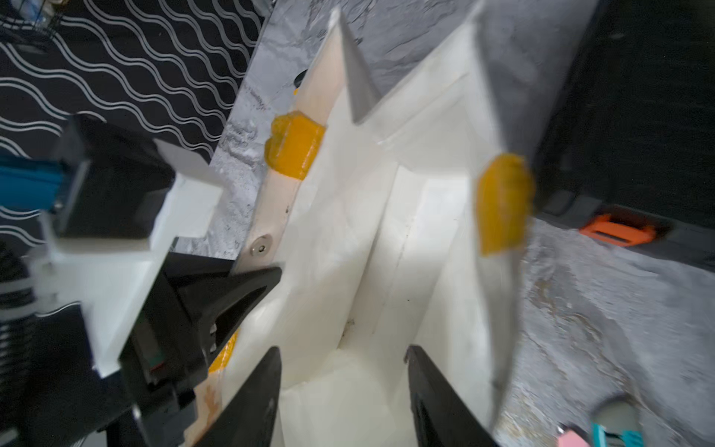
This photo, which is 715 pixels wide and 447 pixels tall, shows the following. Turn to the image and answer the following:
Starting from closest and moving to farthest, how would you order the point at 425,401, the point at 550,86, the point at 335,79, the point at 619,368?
the point at 425,401 → the point at 335,79 → the point at 619,368 → the point at 550,86

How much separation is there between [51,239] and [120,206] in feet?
0.06

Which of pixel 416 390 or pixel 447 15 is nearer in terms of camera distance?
pixel 416 390

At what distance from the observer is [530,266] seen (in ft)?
0.95

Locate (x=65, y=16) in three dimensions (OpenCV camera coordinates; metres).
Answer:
(-0.427, -0.287, 0.378)

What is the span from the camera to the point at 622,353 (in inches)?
9.64

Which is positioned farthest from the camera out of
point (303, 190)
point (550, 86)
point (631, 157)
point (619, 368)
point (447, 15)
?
point (447, 15)

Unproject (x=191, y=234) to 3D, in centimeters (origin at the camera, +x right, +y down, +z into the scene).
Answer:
(-6.4, 0.6, 10.3)

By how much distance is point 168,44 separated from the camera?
49.7cm

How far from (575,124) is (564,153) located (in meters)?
0.03

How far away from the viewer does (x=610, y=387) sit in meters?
0.24

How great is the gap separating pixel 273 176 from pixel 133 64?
51.3cm

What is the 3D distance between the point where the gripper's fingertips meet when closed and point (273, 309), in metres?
0.13

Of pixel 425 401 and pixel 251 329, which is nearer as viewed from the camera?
pixel 425 401

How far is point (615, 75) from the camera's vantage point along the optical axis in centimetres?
23.1

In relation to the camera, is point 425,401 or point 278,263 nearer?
point 425,401

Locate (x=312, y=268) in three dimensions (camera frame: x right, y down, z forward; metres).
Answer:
(-0.032, 0.041, 0.227)

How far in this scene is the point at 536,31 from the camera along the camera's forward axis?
0.34 meters

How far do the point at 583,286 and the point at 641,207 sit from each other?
98 millimetres

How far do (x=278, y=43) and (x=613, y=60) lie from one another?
1.789 ft

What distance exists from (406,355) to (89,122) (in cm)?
26.7

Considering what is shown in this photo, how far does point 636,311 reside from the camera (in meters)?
0.25

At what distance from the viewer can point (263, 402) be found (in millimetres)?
76

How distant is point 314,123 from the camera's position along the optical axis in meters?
0.16

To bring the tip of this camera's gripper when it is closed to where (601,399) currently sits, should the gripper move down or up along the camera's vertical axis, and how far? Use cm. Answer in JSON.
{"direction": "down", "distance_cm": 11.3}

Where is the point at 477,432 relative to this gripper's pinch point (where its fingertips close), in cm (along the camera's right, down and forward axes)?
(3.0, -0.4, -3.7)

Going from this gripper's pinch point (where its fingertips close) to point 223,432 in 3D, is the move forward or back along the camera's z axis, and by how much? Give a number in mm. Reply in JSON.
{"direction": "back", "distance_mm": 35}
